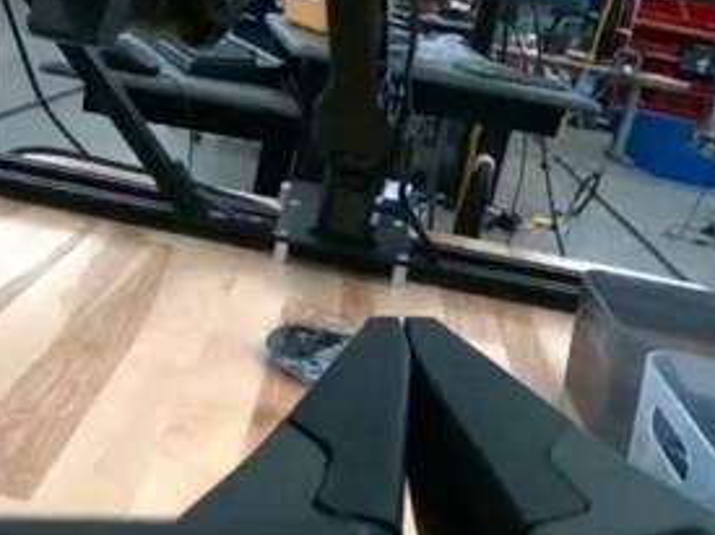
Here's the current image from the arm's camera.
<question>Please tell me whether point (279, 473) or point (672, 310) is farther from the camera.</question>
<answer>Point (672, 310), it's more distant.</answer>
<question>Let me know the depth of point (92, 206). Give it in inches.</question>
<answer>Estimated at 30.5 inches.</answer>
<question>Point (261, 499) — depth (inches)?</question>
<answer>2.5 inches.</answer>
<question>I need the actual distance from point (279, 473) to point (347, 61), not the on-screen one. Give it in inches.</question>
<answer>Approximately 24.2 inches.</answer>
